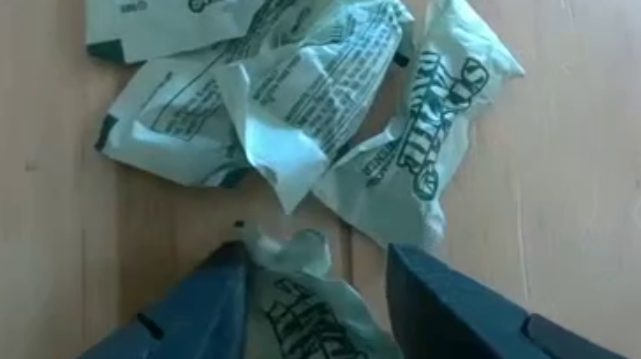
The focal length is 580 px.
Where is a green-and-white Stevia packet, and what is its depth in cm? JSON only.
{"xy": [381, 187], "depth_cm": 11.0}
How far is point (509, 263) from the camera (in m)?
0.122
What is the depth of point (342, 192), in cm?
11.1
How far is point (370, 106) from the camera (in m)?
0.120
